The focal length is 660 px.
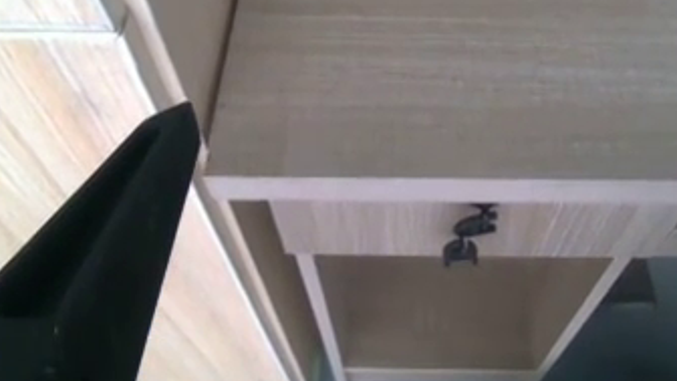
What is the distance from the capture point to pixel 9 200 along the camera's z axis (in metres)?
0.46

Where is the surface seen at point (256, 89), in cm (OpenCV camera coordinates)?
(-5.2, -6.5, 42.7)

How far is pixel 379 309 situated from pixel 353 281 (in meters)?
0.06

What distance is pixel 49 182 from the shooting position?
430 mm

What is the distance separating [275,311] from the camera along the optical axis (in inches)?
26.82

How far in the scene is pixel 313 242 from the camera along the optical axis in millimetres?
504

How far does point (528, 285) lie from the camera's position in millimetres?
906

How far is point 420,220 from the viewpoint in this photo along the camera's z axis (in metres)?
0.46

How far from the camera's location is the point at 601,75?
42.1 centimetres

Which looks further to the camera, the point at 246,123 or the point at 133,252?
the point at 246,123

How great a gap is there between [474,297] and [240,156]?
64.3 cm

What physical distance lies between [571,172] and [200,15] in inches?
9.52

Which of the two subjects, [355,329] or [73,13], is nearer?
[73,13]

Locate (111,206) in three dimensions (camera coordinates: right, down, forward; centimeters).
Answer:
(-3.4, 0.2, 10.2)

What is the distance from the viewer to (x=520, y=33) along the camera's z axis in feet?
1.45

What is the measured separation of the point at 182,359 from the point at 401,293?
1.088ft

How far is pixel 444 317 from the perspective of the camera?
95.2 centimetres

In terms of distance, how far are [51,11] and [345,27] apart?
0.21 meters

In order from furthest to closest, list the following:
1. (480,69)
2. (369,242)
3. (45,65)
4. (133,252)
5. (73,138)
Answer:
(369,242) → (480,69) → (73,138) → (45,65) → (133,252)

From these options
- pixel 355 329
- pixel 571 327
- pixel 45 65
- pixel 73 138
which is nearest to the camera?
pixel 45 65

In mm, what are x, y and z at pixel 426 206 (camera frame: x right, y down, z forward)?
(58, 11, 432)

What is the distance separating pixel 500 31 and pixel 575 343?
0.74 meters

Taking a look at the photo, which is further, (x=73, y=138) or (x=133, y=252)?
(x=73, y=138)
